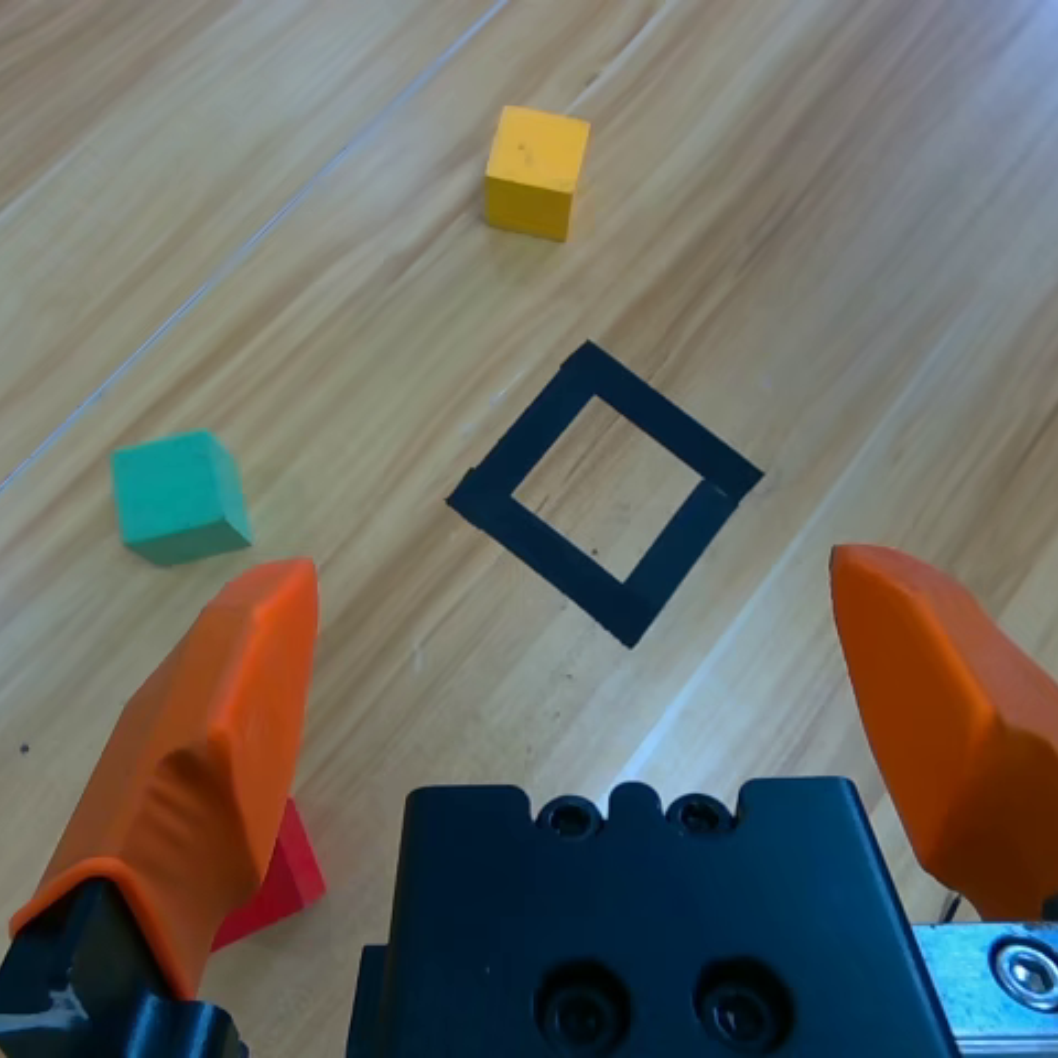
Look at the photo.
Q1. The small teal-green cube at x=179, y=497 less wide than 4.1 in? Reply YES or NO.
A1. YES

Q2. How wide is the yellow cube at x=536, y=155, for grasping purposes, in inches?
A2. Just about 1.6 in.

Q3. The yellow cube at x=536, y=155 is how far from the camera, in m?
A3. It's about 0.383 m away.

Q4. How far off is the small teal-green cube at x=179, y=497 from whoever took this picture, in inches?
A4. It's about 13.3 in away.

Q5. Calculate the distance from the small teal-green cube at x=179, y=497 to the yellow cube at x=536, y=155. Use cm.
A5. Close to 21.3 cm.

